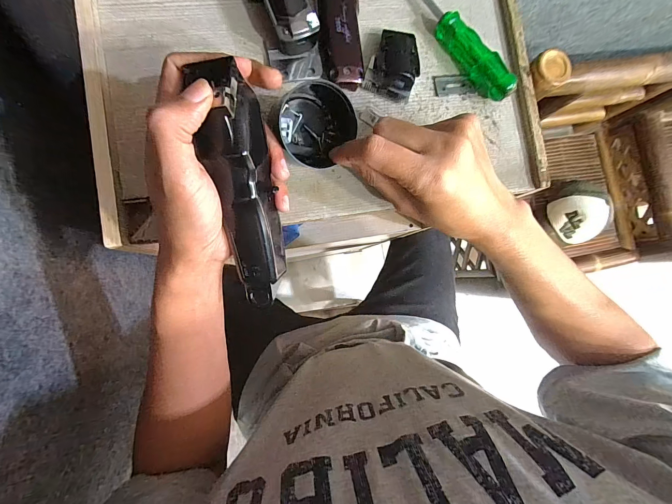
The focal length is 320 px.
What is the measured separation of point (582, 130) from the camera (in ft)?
3.112

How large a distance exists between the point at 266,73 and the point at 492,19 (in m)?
0.251

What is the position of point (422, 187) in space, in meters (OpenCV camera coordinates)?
(0.059, -0.044, 0.218)

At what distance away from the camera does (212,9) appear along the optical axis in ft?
0.938

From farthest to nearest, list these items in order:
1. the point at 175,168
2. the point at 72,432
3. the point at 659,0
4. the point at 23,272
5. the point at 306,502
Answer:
the point at 659,0
the point at 72,432
the point at 23,272
the point at 306,502
the point at 175,168

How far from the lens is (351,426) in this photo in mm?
285

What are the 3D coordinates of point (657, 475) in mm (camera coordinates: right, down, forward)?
(215, 149, 214)

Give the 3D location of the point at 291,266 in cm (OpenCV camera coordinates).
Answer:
(-16.1, 5.4, 115.9)

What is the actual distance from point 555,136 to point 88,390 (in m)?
1.201

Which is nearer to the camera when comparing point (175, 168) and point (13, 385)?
point (175, 168)

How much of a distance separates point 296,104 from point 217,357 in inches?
9.41

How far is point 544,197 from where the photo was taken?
99.1 cm

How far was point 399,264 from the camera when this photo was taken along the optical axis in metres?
0.665

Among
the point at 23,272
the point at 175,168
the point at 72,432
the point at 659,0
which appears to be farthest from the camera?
the point at 659,0

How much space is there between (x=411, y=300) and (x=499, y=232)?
1.304 ft

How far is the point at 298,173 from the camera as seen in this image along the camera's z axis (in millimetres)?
287

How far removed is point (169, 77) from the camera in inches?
8.01

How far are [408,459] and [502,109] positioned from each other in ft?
1.053

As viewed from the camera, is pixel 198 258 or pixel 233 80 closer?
pixel 233 80

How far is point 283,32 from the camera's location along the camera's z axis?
26.0 centimetres

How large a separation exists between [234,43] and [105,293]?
35.7cm

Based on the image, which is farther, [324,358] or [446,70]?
[324,358]

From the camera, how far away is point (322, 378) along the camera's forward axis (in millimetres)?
389
